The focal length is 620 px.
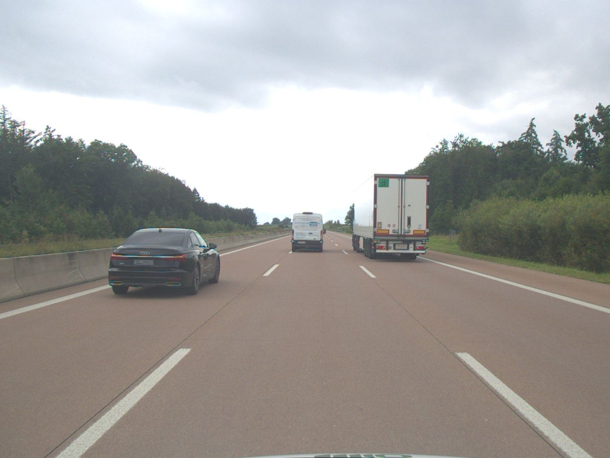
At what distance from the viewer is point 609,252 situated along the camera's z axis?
26.7 m

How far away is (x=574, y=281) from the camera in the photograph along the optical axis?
723 inches

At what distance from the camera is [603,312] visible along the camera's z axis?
37.8 feet

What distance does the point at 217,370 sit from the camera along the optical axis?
6.66m

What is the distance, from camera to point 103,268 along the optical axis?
1091cm

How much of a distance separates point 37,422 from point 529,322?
7.80 m

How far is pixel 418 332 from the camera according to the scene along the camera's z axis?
918cm

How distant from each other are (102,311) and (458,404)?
7.78m

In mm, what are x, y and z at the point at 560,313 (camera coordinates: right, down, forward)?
(4771, 1499, 11306)

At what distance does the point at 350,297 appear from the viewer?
45.1 feet

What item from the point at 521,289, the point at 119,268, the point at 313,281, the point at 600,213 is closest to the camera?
the point at 119,268

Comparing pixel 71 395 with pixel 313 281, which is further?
pixel 313 281

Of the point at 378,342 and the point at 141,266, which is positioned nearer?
the point at 378,342

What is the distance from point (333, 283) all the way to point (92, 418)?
12.2 m

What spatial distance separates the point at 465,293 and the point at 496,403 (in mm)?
9315

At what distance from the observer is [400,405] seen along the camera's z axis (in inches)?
211

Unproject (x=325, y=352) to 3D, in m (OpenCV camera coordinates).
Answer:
(0.26, 1.46, 7.70)

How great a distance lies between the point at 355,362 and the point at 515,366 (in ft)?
6.00

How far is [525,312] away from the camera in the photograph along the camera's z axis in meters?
11.5

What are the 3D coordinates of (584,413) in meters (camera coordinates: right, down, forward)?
(2.37, 1.49, 5.14)

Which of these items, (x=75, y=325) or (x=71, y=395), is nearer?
(x=71, y=395)

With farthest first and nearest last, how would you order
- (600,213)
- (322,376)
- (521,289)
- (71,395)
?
(600,213)
(521,289)
(322,376)
(71,395)

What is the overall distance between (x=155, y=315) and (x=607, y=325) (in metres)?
7.60
